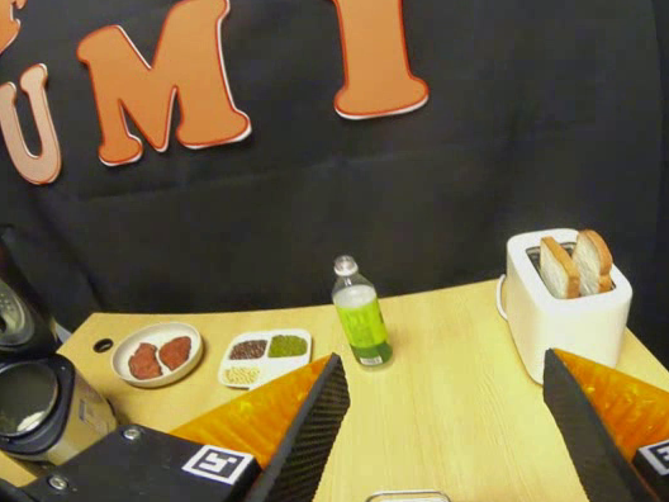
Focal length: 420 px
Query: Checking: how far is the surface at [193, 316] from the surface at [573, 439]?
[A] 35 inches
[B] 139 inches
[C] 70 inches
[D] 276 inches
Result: A
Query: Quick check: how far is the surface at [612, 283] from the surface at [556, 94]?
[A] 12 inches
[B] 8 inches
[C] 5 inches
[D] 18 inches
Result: D
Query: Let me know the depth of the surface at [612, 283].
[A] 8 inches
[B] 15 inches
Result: B
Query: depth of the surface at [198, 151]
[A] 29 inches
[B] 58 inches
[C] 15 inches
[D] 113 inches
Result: A
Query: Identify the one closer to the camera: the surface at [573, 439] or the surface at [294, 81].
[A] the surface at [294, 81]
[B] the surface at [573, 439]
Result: B
